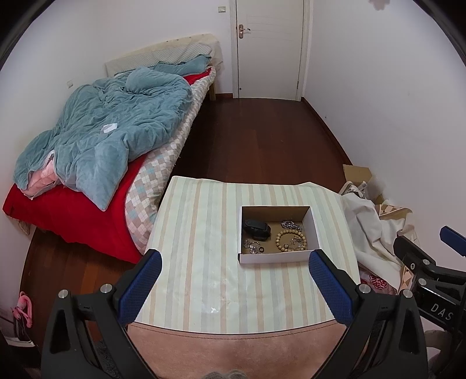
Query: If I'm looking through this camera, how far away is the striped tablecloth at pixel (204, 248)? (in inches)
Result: About 17.2 inches.
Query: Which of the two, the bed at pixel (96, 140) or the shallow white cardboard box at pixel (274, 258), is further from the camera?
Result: The farther one is the bed.
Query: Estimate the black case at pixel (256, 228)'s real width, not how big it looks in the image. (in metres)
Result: Around 0.069 metres across.
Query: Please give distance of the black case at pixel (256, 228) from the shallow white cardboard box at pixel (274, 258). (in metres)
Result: About 0.082 metres, straight-line.
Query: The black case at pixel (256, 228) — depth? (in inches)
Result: The camera is 16.2 inches from the black case at pixel (256, 228).
